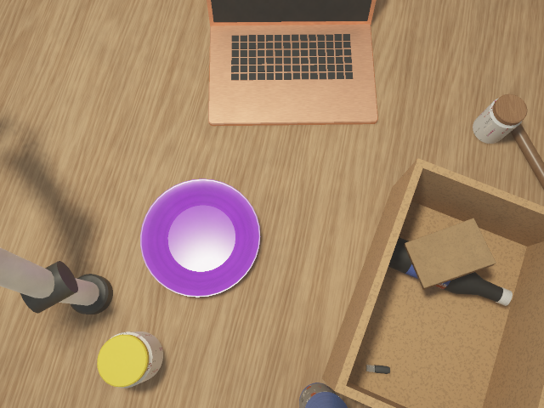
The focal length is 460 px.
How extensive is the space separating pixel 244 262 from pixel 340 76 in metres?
0.45

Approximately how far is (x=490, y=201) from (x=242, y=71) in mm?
561

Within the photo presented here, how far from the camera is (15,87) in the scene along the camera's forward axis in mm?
999

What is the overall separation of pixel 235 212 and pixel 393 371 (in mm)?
424

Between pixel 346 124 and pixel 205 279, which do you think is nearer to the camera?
pixel 205 279

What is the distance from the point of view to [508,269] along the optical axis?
35.41 inches

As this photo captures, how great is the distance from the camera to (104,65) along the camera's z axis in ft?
3.33

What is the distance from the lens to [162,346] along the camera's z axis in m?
0.86

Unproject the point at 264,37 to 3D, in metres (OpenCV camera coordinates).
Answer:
(-0.016, -0.369, 1.020)

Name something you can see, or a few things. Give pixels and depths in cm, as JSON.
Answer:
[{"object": "box", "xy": [449, 253], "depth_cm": 80.0}, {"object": "jar", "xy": [500, 118], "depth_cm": 87.7}, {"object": "laptop", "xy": [291, 63], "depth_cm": 100.4}]

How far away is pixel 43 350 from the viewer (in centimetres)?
85.9

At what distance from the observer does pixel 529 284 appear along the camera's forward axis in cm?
84.3

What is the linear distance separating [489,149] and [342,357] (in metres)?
0.55

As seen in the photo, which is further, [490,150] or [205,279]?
[490,150]

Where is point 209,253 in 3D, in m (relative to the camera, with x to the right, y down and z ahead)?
(-0.123, 0.098, 0.903)

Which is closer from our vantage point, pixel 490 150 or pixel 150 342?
pixel 150 342

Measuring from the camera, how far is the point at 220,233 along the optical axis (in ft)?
3.00

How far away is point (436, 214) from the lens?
0.93 m
